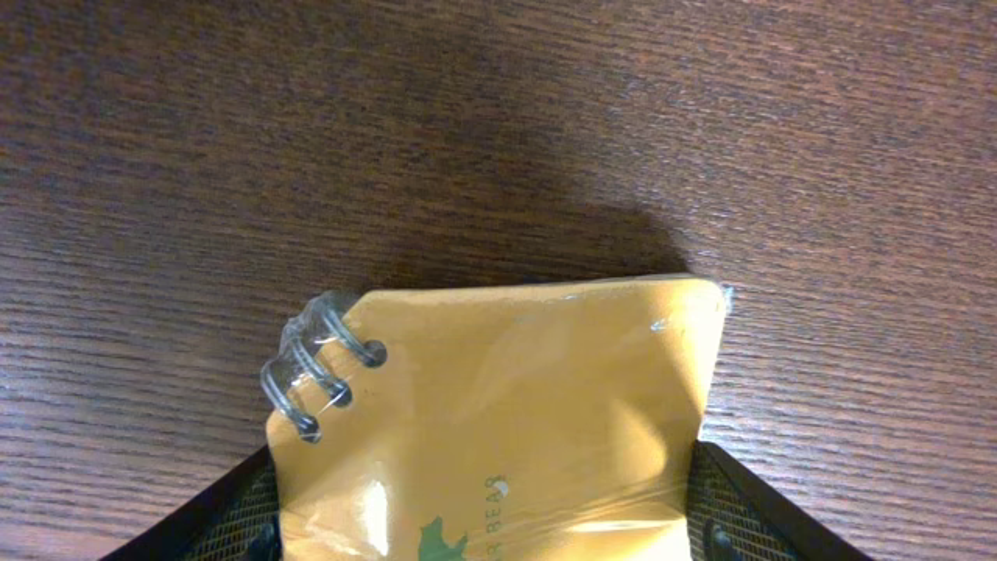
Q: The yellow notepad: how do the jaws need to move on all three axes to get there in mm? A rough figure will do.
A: right: 2 mm / up: 9 mm / back: 6 mm
